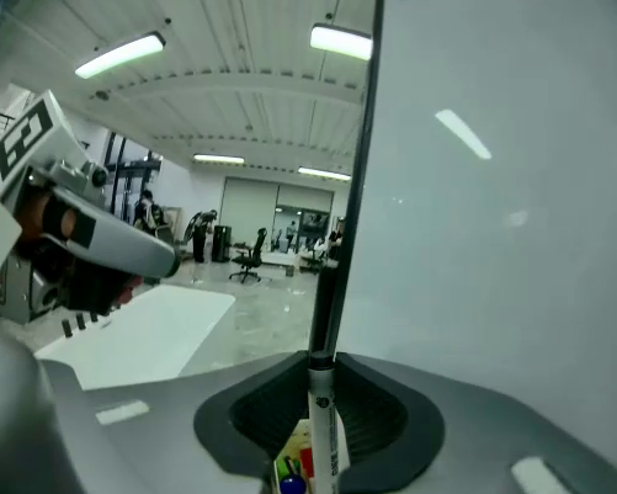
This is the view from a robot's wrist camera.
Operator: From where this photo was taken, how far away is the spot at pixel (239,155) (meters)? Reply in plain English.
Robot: 3.80 m or so.
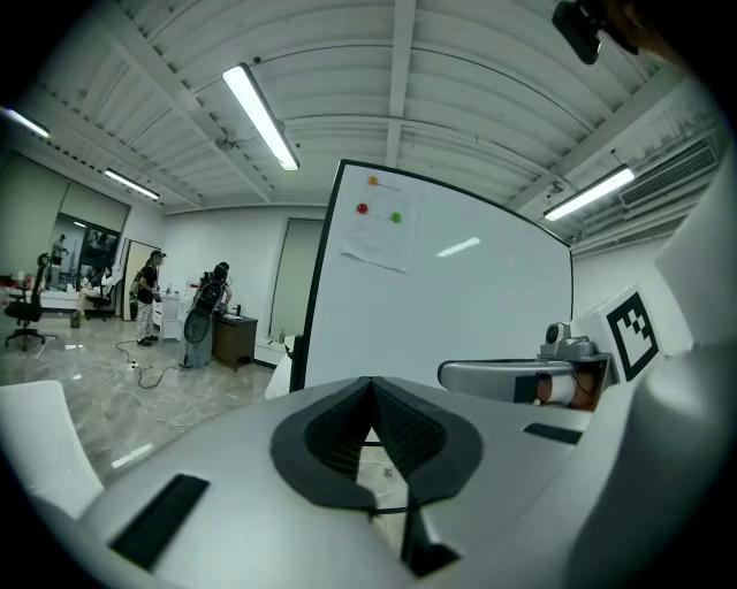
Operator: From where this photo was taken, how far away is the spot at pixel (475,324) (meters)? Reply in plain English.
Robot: 0.49 m or so.
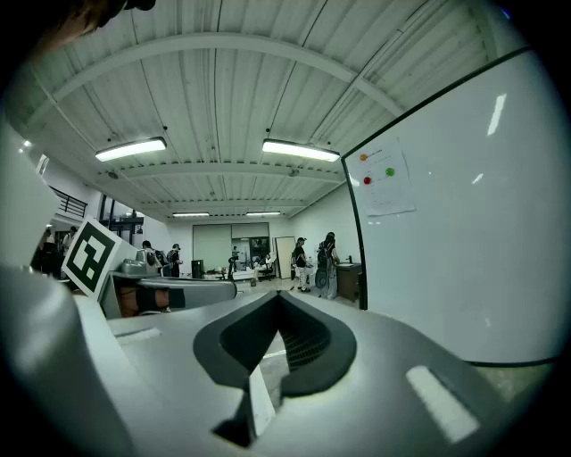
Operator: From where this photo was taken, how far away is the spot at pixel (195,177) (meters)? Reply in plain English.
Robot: 2.40 m or so.
